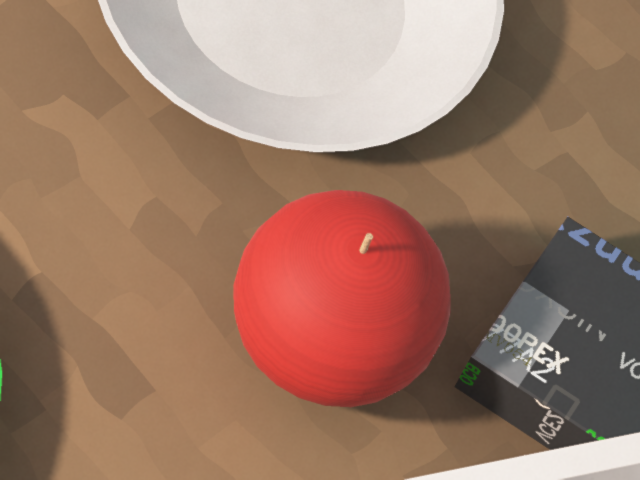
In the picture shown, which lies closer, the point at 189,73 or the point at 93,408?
the point at 93,408

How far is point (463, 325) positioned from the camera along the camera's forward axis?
956 millimetres

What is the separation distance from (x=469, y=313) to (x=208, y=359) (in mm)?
103

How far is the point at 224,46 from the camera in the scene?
39.00 inches

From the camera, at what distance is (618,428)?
3.008 feet

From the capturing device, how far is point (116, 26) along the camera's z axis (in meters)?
0.963

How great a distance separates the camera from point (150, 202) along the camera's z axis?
37.60 inches

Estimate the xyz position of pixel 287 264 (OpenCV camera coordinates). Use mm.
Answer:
(-11, 8, 879)

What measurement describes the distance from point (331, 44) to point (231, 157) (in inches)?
2.60

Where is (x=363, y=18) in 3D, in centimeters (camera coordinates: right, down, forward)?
(1.7, -8.8, 101.0)

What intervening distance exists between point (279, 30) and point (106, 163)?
0.304ft

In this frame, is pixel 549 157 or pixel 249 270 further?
pixel 549 157

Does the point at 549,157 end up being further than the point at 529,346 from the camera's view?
Yes

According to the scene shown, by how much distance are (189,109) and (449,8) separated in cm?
12.4

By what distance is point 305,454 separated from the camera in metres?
0.917

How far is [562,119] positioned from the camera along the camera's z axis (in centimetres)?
101.0

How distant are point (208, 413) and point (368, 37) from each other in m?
0.178

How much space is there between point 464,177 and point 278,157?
7.3 centimetres

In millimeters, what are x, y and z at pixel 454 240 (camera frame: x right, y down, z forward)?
(51, 0, 973)

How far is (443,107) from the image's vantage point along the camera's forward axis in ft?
3.196

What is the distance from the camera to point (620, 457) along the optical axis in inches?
29.43
